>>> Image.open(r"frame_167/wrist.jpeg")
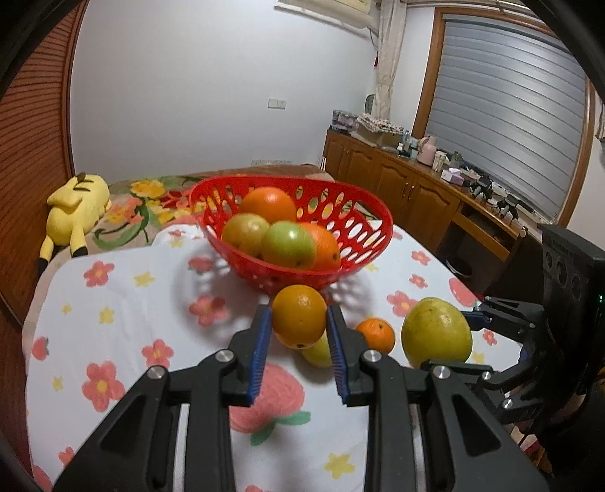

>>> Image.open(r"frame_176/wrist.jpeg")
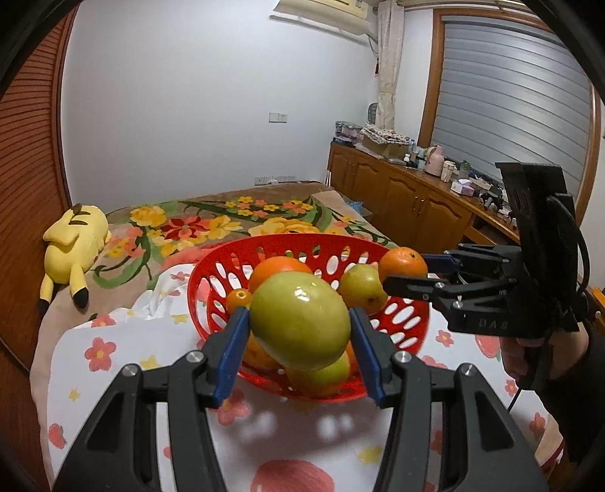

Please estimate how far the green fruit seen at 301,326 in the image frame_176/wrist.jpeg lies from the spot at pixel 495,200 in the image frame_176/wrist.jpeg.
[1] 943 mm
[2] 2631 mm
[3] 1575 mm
[3]

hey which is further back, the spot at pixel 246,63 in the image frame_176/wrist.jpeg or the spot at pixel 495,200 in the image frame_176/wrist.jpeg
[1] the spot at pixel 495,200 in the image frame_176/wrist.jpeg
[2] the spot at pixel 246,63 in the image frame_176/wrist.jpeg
[2]

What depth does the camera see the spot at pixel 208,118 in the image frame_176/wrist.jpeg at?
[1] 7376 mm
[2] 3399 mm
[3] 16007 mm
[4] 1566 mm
[4]

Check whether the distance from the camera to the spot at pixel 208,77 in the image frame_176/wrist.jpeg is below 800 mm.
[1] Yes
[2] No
[2]

